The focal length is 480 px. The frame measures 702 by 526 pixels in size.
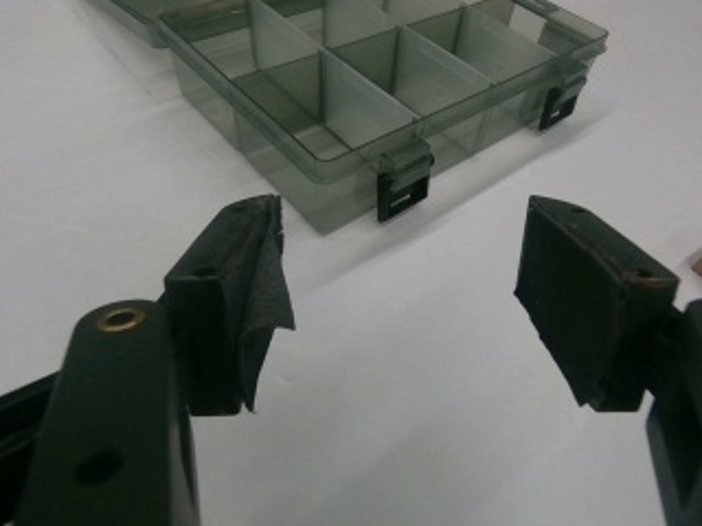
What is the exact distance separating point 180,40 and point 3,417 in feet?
0.623

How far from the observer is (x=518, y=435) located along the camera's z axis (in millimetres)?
155

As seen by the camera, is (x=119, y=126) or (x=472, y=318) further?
(x=119, y=126)

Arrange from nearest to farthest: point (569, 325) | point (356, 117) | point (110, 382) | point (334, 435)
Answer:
point (110, 382) < point (569, 325) < point (334, 435) < point (356, 117)

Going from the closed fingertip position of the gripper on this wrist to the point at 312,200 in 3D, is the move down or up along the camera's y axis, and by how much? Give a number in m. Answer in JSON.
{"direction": "up", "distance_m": 0.020}

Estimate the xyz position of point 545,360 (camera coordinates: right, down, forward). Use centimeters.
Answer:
(7.2, 3.6, 17.2)

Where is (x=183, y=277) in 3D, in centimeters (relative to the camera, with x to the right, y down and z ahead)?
(-2.6, 0.2, 7.6)

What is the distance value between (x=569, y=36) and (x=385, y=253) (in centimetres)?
18.0

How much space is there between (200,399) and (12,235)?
15.7 centimetres

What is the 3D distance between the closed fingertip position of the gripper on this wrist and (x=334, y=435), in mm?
76

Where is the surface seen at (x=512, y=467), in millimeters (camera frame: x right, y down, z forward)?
(51, 65, 148)

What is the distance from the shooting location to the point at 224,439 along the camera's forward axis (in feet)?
0.489

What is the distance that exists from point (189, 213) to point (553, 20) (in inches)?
9.05

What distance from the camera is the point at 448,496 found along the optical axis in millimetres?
142

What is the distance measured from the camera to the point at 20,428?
0.229ft

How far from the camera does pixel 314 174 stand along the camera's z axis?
0.567 feet

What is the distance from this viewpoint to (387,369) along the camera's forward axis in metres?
0.166

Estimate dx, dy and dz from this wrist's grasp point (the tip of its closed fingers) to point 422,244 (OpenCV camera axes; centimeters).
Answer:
(2.0, -0.3, 9.6)

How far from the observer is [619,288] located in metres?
0.074

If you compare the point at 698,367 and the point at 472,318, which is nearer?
the point at 698,367

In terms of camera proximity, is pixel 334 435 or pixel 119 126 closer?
pixel 334 435

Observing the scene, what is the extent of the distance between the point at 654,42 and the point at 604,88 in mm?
97

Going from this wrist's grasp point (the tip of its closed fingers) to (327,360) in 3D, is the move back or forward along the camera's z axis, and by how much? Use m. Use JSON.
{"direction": "forward", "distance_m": 0.060}

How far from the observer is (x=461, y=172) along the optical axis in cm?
23.4

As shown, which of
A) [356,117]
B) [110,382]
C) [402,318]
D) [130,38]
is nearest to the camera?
[110,382]

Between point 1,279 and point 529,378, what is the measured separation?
196 millimetres

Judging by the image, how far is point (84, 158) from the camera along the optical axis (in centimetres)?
22.3
